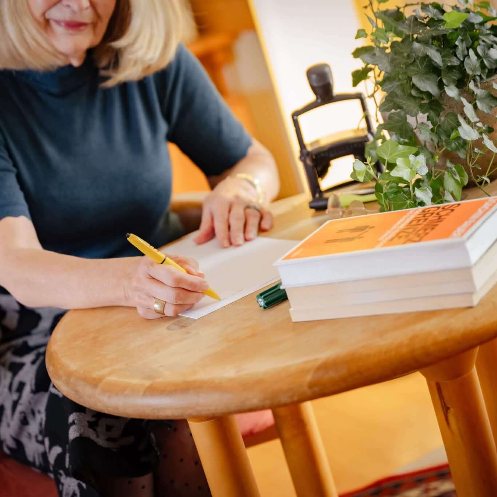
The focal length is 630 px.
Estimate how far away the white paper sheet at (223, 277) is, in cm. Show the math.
Endpoints: (181, 315), (297, 241)
Actual size ≈ 21.3 cm
Size in pixels = √((297 - 181)² + (315 - 241)²) = 138 px
Depth = focal length × actual size / size in pixels = 630 × 21.3 / 138 = 97.2 cm
